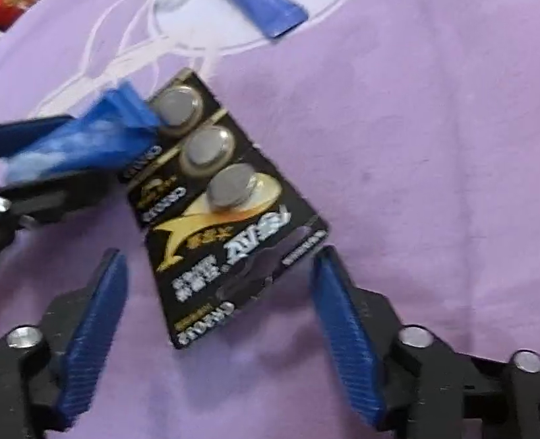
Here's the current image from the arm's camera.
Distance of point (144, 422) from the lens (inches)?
5.9 in.
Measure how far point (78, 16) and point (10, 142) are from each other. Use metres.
0.210 m.
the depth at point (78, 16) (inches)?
12.7 in.
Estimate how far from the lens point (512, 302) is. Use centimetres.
11.9 cm.
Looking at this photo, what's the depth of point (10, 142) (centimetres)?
18.4 cm.
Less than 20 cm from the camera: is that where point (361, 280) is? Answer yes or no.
Yes.
